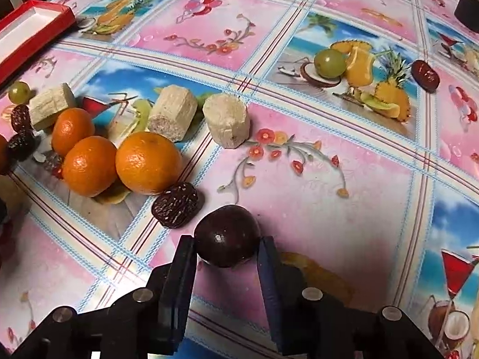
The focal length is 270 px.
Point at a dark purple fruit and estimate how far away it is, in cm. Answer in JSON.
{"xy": [226, 236], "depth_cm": 11.2}
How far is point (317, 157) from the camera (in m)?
0.16
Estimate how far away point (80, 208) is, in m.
0.16
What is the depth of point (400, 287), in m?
0.12
